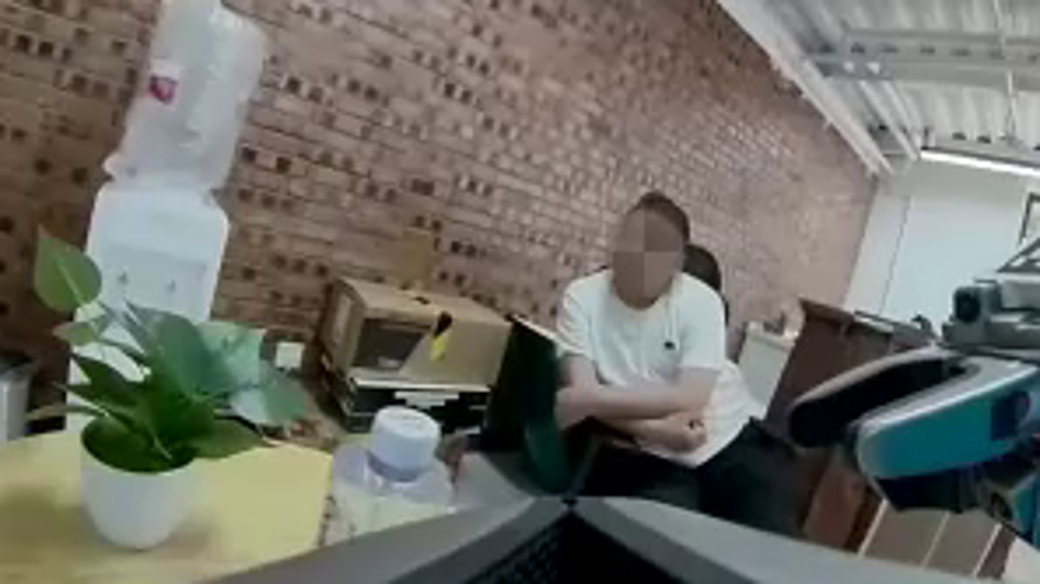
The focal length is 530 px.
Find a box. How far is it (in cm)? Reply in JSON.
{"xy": [383, 330], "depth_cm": 176.7}
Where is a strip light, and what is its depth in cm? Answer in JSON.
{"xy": [943, 155], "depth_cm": 446.5}
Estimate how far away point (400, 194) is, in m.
2.135
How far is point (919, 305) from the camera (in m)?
4.580
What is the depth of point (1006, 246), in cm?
415.4
